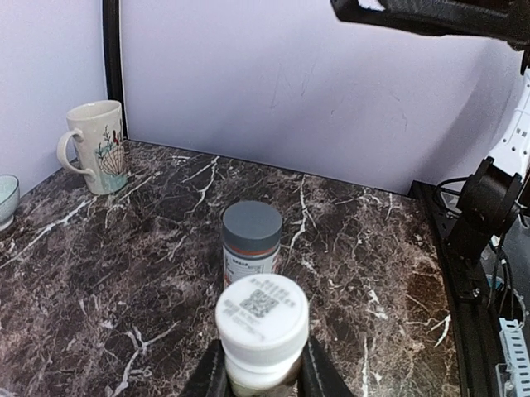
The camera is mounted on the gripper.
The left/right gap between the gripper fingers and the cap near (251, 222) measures 0.9 cm to the left.
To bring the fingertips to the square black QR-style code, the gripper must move 0.2 cm to the left, 3.1 cm up and 0.7 cm back.
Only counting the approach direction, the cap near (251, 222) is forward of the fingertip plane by 14.6 cm.
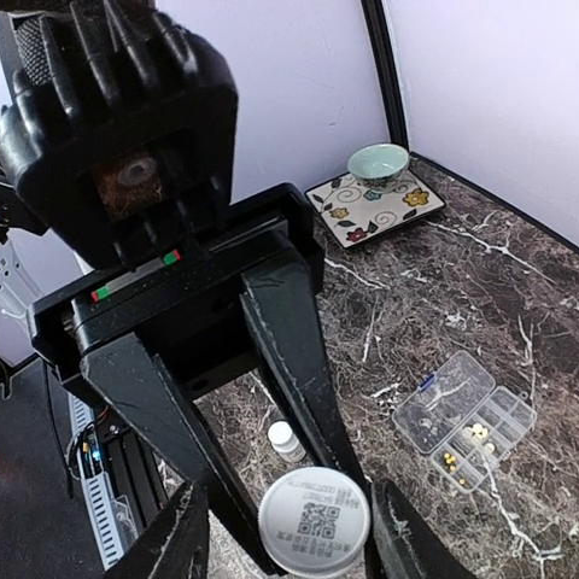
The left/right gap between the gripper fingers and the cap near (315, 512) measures 0.7 cm to the right.
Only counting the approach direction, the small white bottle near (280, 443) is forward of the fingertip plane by 26.2 cm.
